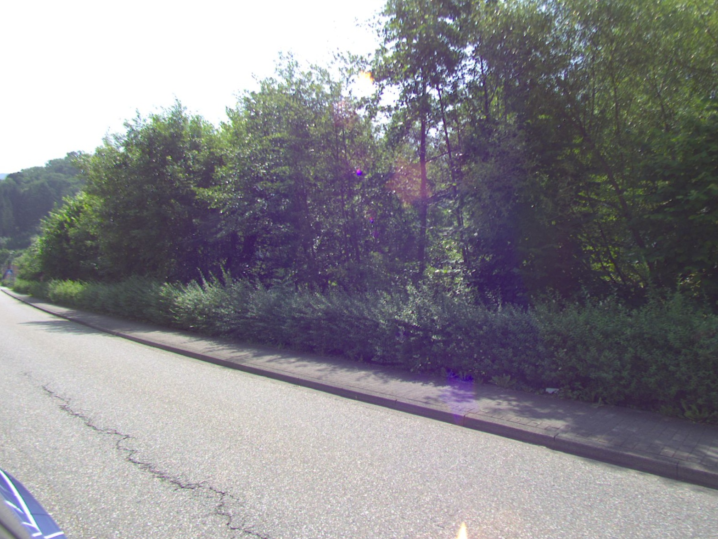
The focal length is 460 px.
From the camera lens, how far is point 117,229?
2059 cm

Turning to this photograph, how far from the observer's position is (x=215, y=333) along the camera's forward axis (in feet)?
40.0

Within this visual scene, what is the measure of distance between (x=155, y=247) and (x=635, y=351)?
19.7 meters

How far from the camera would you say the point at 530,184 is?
25.8 feet

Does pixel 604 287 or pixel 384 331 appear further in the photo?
pixel 604 287

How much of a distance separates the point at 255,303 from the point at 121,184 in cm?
1607

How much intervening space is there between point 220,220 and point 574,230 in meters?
12.8

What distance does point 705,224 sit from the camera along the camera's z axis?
6.05 meters

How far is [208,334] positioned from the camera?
12.6m

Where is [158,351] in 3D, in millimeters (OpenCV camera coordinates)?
(-4714, 1880, 11066)

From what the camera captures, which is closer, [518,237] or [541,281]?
[541,281]

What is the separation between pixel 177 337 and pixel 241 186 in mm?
5443

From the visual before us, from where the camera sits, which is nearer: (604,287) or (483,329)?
(483,329)

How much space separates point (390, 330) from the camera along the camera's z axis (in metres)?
7.53

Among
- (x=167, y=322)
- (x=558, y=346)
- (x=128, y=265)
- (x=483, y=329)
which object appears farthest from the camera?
(x=128, y=265)

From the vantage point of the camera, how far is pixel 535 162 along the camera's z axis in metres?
8.03

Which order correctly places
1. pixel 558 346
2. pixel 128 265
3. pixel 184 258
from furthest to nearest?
pixel 128 265 → pixel 184 258 → pixel 558 346

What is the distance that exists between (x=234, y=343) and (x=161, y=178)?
1244 cm

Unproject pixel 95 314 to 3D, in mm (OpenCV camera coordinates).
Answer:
(-12594, 2081, 22619)

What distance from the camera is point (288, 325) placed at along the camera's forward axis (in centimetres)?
948

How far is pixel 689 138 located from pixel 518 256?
10.8ft

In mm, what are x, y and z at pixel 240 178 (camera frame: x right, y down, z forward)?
(-3718, -2819, 14688)

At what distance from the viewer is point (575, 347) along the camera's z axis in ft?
18.1
